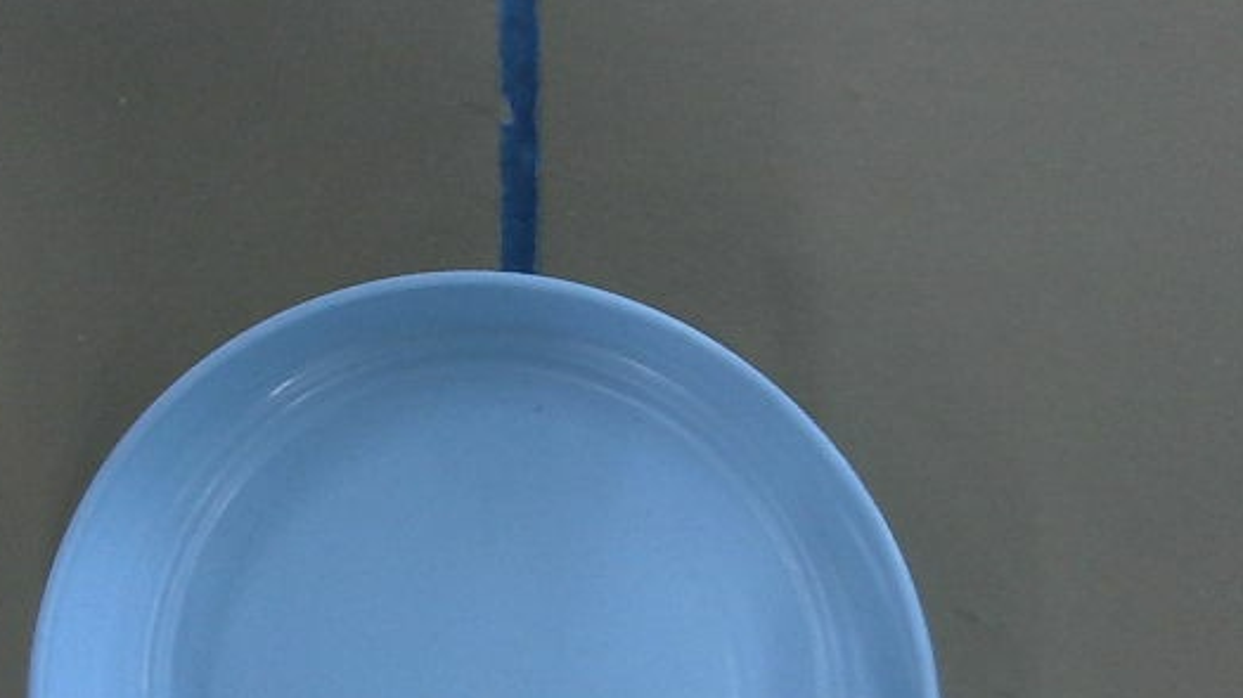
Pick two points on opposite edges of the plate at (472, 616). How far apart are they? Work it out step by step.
Actual span ≈ 19.6 cm
Edges: (39, 622), (922, 622)
Span in the image = 922 − 39 = 883 px
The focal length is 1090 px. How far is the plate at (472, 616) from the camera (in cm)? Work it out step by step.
Distance from the camera = focal length × actual span / span in the image = 1090 × 19.6 / 883 = 24.2 cm
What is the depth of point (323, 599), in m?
0.265
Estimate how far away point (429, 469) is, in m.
0.262
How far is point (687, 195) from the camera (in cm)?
26.2
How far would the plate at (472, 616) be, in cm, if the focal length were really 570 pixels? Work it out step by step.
Distance from the camera = focal length × actual span / span in the image = 570 × 19.6 / 883 = 12.7 cm
